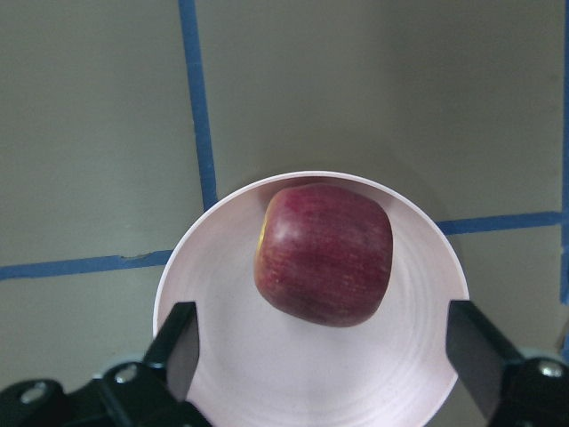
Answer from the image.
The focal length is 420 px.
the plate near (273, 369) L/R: left
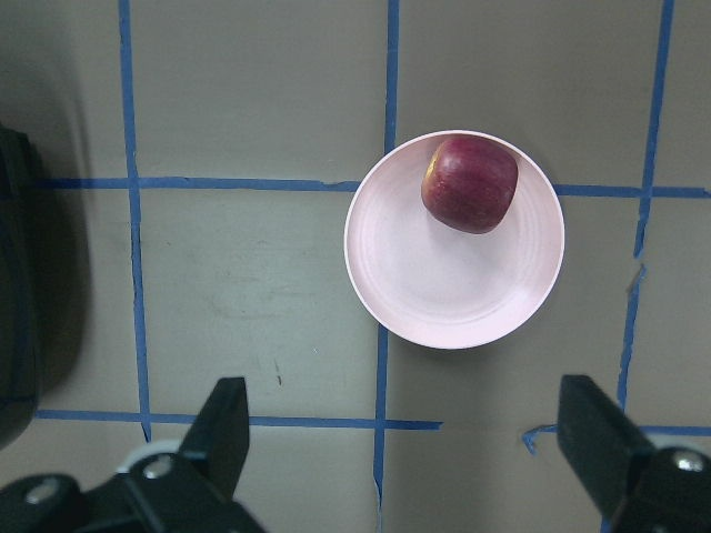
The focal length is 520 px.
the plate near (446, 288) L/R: right
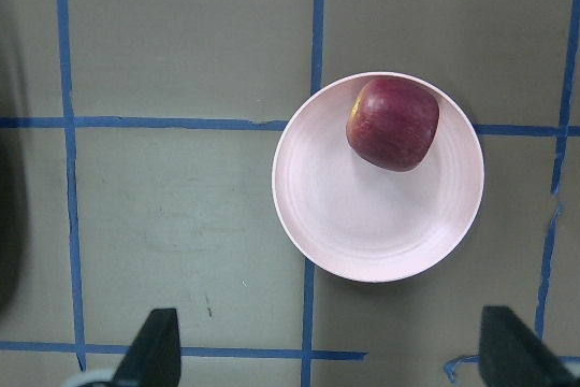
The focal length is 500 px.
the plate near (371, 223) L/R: right
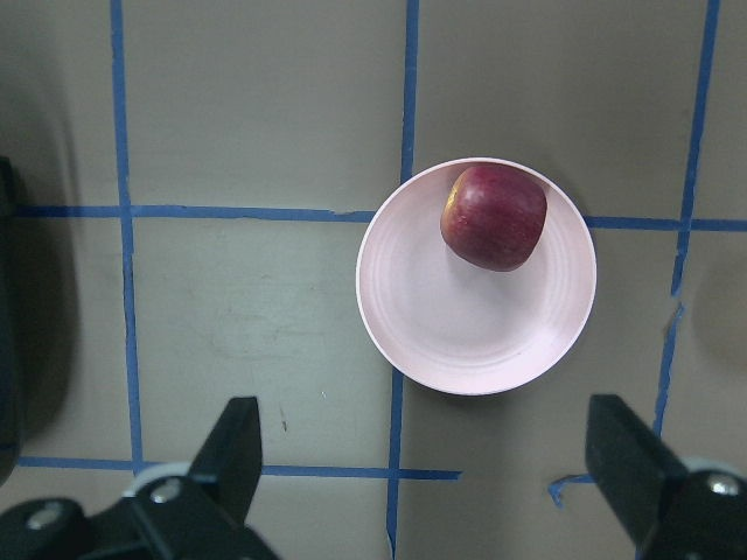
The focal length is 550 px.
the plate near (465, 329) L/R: right
